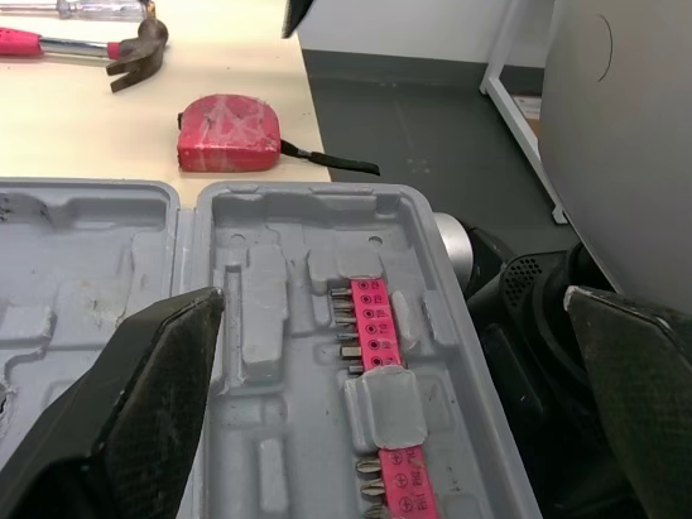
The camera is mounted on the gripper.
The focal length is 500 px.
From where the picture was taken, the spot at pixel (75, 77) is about 13.2 inches away.
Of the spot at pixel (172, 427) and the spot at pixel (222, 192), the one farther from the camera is the spot at pixel (222, 192).
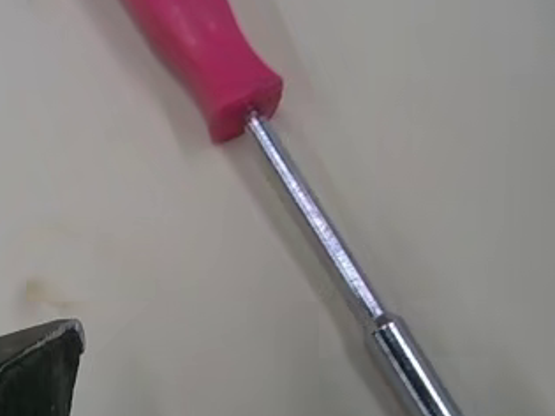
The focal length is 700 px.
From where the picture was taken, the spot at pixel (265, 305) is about 6.0 inches away.
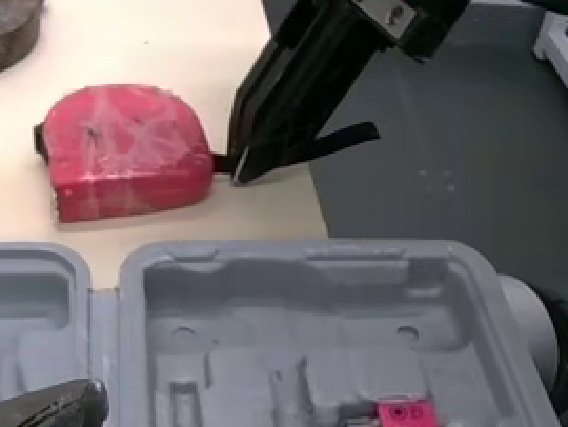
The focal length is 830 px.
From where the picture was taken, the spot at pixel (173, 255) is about 9.9 inches away.
